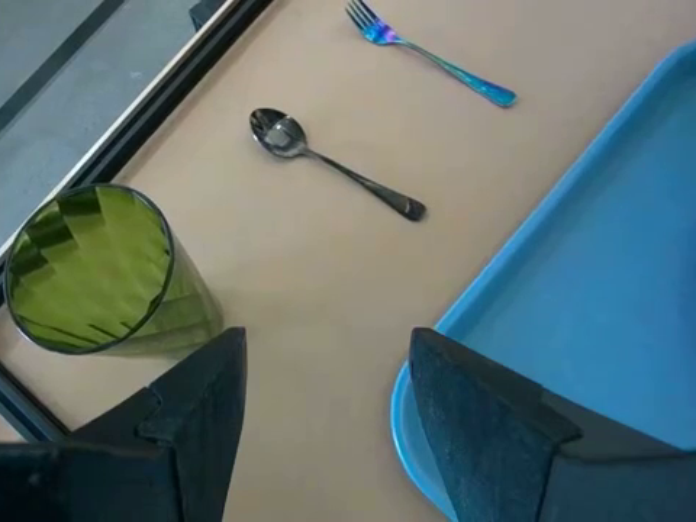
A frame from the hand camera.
Operator: Annotating this image, I draw a line starting at the fork at (374, 28) and ending at the gripper. Does it head right or left?
Robot: left
Operator: Would an arrow drawn from the gripper pointing toward the fork at (374, 28) aim to the left or right?
Robot: right
Operator: With scissors working down from the picture's top, which of the fork at (374, 28) or the spoon at (277, 129) do they reach first?
Robot: the fork
